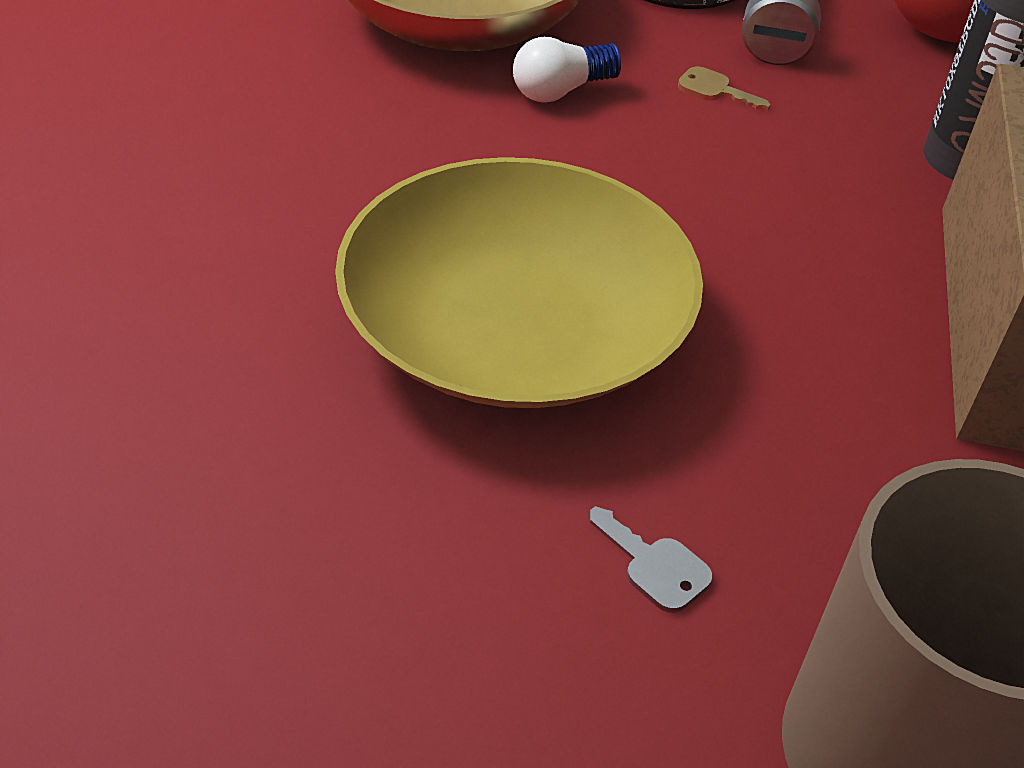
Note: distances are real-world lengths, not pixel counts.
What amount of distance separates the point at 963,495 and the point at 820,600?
3.38 inches

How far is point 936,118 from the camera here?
578 mm

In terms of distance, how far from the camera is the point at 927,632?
389 mm

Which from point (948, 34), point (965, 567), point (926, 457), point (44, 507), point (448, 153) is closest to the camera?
point (965, 567)

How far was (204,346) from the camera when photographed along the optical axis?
481mm

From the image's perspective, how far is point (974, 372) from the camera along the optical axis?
45.8 cm

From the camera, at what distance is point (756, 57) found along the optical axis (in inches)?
25.15

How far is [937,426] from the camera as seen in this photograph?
1.547 ft

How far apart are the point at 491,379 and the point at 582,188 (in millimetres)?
101

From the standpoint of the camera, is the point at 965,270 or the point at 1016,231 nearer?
the point at 1016,231

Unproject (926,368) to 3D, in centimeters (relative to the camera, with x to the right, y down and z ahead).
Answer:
(16.3, -0.6, 49.3)

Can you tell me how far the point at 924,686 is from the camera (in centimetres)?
29.9

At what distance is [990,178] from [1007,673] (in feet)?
0.67

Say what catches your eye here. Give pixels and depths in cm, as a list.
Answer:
- bowl (519,281): 51.0 cm

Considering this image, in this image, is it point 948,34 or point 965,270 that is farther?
point 948,34

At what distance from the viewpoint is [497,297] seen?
1.649ft

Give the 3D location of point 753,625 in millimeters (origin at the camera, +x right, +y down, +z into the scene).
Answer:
(78, 78, 407)

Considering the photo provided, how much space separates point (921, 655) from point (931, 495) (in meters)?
0.06
